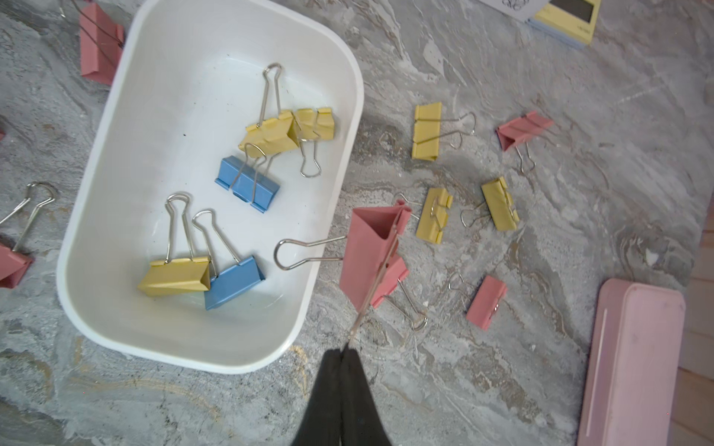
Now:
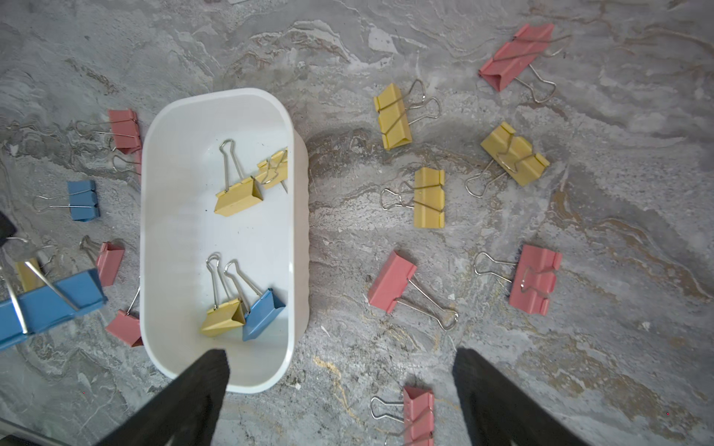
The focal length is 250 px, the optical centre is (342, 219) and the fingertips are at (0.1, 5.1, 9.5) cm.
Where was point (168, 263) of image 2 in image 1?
[119, 183]
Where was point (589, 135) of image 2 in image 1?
[542, 209]
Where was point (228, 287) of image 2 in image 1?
[192, 239]
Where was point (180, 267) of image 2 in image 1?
[133, 195]
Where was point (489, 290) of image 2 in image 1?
[453, 304]
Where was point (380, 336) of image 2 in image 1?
[357, 327]
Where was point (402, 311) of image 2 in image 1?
[383, 308]
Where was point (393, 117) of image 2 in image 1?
[431, 132]
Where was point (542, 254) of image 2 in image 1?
[501, 284]
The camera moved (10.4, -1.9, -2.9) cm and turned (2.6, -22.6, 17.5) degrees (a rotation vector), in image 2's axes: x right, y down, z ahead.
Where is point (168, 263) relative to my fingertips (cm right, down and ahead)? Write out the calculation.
Same point in image 1: (119, 183)
Lens distortion: small
Corrected for the turn = (119, 183) rotated by (-2.6, 22.6, -17.5) degrees = (255, 242)
Shift in x = 255 − 168 = 87 px
Pixels from centre = 255 − 342 = -87 px
Depth = (focal length × move right − pixels from centre × move ahead) / shift = (250 × 10.4 − (-87) × (-2.9)) / 87 = (2600 − 252.3) / 87 = 2347.7 / 87 = 27.0 cm
Right of the camera ≈ -18.8 cm
Down from the camera ≈ 4.4 cm
From the fingertips = (right, down, depth) − fingertips = (-18.8, 4.4, 27.0) − (0.1, 5.1, 9.5) = (-18.9, -0.7, 17.5) cm
If I closed now, would that point be between the fingertips? no
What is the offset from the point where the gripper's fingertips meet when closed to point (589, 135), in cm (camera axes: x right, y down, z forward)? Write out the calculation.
Same point in image 1: (542, 209)
Lens distortion: small
Corrected for the turn = (542, 209) rotated by (-2.6, 22.6, -17.5) degrees = (769, 102)
Shift in x = 769 − 589 = 180 px
Pixels from centre = 769 − 342 = 427 px
Depth = (focal length × move right − pixels from centre × move ahead) / shift = (250 × 10.4 − 427 × (-2.9)) / 180 = (2600 − (-1238.3)) / 180 = 3838.3 / 180 = 21.3 cm
Right of the camera ≈ 21.2 cm
Down from the camera ≈ -6.8 cm
From the fingertips = (right, down, depth) − fingertips = (21.2, -6.8, 21.3) − (0.1, 5.1, 9.5) = (21.1, -11.9, 11.8) cm
If I closed now, would that point be between the fingertips? no
